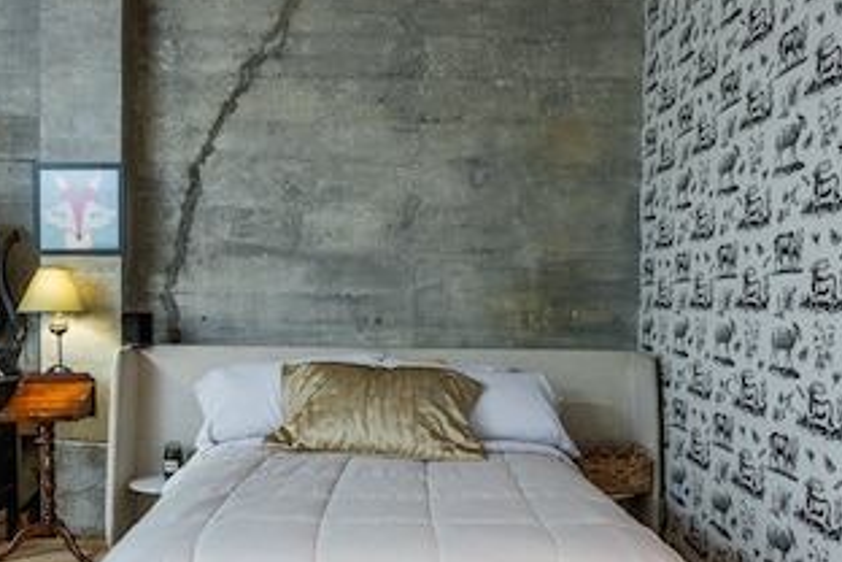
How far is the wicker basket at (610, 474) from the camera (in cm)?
374.7
